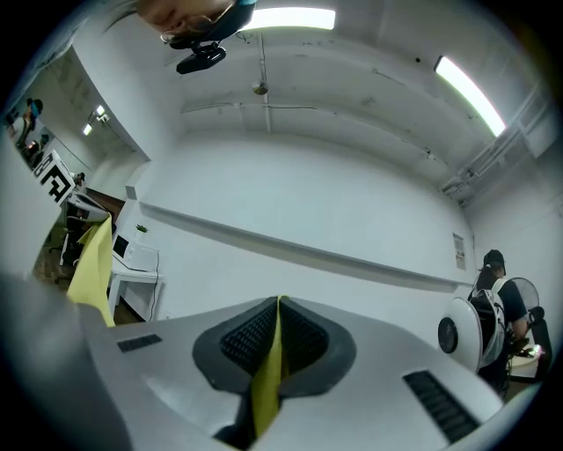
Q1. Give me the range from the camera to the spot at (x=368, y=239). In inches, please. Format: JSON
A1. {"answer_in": 43.8}

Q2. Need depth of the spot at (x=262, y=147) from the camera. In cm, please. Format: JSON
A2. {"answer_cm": 159.9}

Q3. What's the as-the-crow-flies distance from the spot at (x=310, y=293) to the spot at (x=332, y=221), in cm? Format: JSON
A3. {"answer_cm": 68.7}

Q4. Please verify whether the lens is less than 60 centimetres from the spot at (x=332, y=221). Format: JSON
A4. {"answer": false}

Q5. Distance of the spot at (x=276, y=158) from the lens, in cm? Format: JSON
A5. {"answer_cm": 150.3}

